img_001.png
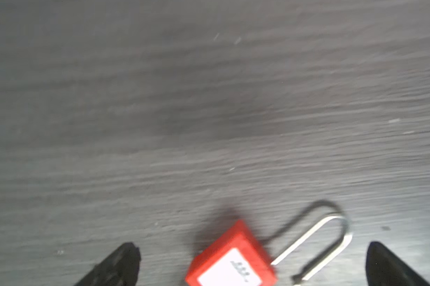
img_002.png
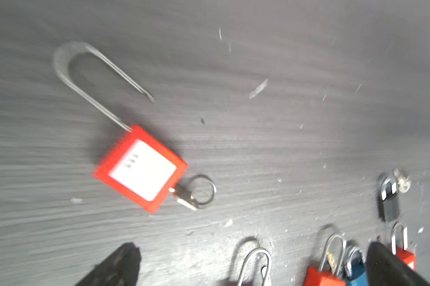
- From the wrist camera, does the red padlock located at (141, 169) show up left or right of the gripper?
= left
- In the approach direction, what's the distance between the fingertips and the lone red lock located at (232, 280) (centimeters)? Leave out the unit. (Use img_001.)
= 2.9
